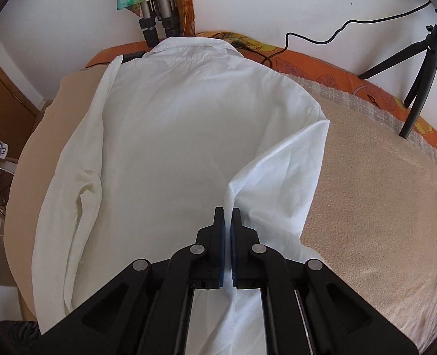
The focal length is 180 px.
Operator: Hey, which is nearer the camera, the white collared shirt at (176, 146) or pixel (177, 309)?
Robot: pixel (177, 309)
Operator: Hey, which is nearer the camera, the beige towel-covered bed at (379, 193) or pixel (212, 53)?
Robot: the beige towel-covered bed at (379, 193)
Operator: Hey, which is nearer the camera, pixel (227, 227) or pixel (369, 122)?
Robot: pixel (227, 227)
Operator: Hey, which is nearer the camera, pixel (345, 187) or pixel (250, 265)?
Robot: pixel (250, 265)
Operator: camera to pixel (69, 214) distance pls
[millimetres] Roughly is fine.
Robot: 154 millimetres
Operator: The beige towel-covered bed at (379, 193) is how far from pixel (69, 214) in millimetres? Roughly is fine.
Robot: 357 millimetres
